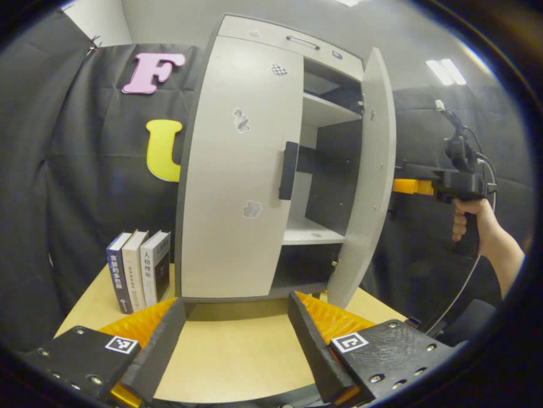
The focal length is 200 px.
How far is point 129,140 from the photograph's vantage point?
69.2cm

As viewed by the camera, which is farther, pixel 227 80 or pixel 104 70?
pixel 104 70

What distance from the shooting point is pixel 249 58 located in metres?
0.39

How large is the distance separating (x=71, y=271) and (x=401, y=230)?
6.549ft

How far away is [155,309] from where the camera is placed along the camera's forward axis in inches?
4.35

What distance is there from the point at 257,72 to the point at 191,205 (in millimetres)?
415

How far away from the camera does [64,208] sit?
0.56 m

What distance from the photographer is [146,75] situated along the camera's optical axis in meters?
0.67

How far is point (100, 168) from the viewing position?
2.111ft

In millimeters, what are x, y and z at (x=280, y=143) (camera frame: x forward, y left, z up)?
(475, -27, 168)

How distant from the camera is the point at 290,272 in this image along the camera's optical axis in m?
0.73

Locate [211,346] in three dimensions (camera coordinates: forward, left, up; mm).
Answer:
(424, 147, -475)

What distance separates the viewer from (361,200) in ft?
1.87

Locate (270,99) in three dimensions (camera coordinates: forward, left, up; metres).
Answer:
(0.438, -0.010, 0.293)

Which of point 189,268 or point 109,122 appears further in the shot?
point 109,122

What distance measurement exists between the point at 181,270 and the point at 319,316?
0.44 metres

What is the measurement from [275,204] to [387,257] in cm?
107.1

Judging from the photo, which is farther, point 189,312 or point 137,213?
point 137,213

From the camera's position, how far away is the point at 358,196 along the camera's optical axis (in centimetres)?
59.8

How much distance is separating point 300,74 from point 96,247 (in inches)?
46.68

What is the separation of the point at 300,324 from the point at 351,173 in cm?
62.4
